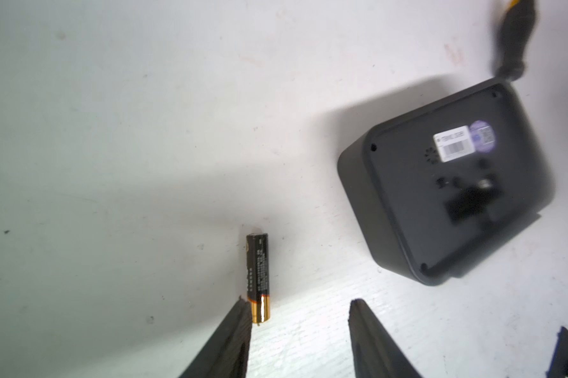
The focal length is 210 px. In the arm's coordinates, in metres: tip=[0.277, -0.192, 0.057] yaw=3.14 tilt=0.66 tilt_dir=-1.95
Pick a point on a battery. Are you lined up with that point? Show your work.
Battery: pixel (258, 277)
Spot straight below the gripper: (281, 278)
Gap right in the picture ≈ -0.016 m
Gap up in the picture ≈ 0.004 m
Picture right, in the arm's axes = (cos(yaw), sin(yaw)) = (cos(3.14), sin(3.14)) = (-1.000, 0.002)
Picture up, in the arm's axes = (-sin(yaw), cos(yaw)) = (-0.002, -1.000)
Move = gap right · picture right + gap up · picture up = -0.016 · (-1.000, 0.002) + 0.004 · (-0.002, -1.000) = (0.016, -0.004) m
Target = tip + move = (0.277, -0.192) + (0.016, -0.004) = (0.293, -0.196) m
Distance to move = √(0.016² + (-0.004)²) = 0.016 m
Lined up (within 0.02 m)? 0.016 < 0.02, so yes
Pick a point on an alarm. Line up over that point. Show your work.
Alarm: pixel (447, 185)
Spot straight below the gripper: (281, 278)
Gap right in the picture ≈ 0.106 m
Gap up in the picture ≈ 0.058 m
Picture right, in the arm's axes = (cos(yaw), sin(yaw)) = (cos(3.14), sin(3.14)) = (-1.000, 0.002)
Picture up, in the arm's axes = (-sin(yaw), cos(yaw)) = (-0.002, -1.000)
Move = gap right · picture right + gap up · picture up = 0.106 · (-1.000, 0.002) + 0.058 · (-0.002, -1.000) = (-0.106, -0.058) m
Target = tip + move = (0.277, -0.192) + (-0.106, -0.058) = (0.171, -0.250) m
Distance to move = √((-0.106)² + (-0.058)²) = 0.121 m
Lined up before the move (within 0.02 m)? 0.121 ≥ 0.02, so no
